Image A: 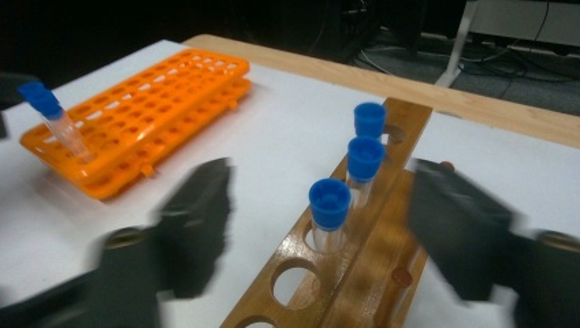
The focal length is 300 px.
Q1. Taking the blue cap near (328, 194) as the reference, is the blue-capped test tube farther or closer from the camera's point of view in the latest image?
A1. Farther.

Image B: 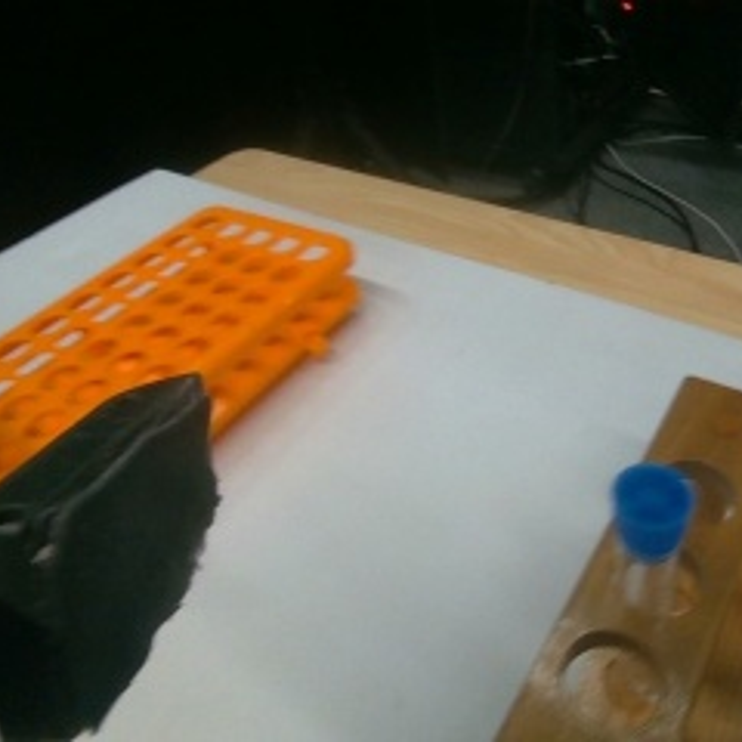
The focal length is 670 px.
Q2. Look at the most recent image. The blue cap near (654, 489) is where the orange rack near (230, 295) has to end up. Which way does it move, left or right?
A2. Right.

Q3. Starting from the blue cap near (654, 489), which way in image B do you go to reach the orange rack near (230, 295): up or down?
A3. Up.

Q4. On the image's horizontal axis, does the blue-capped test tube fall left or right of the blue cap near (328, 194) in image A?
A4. Left.

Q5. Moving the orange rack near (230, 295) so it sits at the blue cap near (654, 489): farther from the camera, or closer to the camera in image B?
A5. Closer.

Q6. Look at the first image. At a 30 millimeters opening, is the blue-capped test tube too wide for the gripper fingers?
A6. No.

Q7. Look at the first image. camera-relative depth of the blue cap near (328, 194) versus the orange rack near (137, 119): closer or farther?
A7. Closer.

